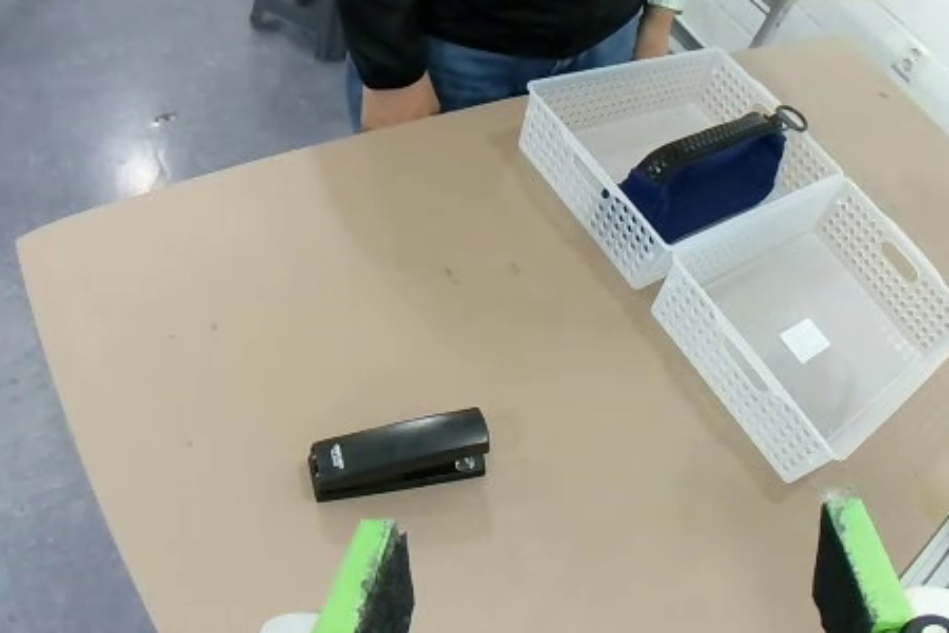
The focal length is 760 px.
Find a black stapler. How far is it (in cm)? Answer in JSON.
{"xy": [399, 450], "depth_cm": 46.5}
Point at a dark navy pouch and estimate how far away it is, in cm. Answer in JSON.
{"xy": [711, 174], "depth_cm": 70.4}
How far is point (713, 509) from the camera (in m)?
0.574
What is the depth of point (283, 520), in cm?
45.3
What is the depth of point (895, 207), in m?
0.921
